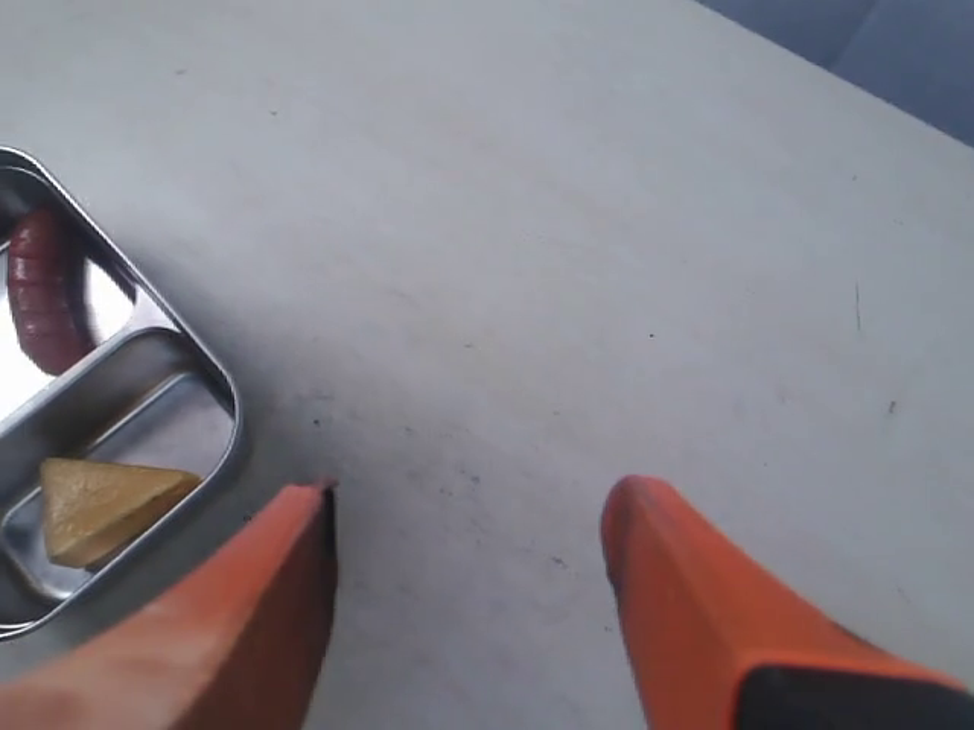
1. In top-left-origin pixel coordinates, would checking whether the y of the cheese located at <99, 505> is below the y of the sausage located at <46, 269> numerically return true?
No
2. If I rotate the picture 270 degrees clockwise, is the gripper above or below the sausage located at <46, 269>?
Above
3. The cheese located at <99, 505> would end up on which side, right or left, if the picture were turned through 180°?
Right
